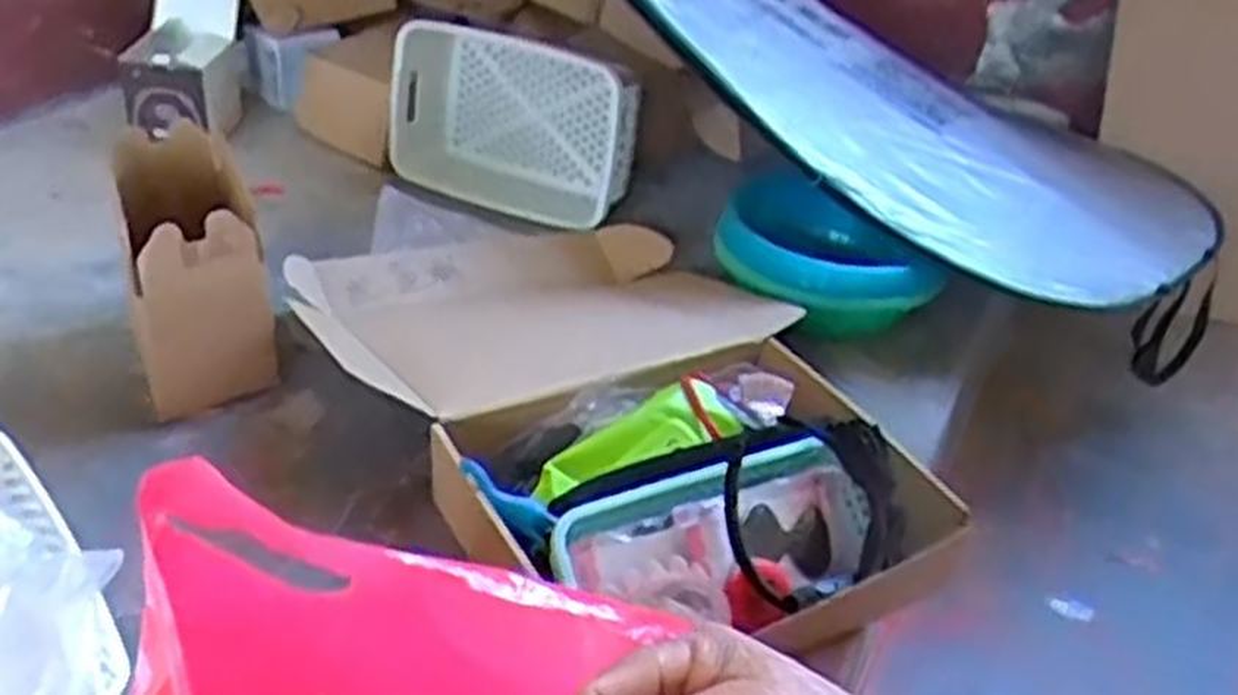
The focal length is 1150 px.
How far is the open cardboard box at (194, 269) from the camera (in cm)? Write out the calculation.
Edges: (175, 124), (222, 404)
Physical span ≈ 25.8 cm
Span in the image = √((222 − 175)² + (404 − 124)²) = 284 px
Distance from the camera = focal length × physical span / span in the image = 1150 × 25.8 / 284 = 104.5 cm
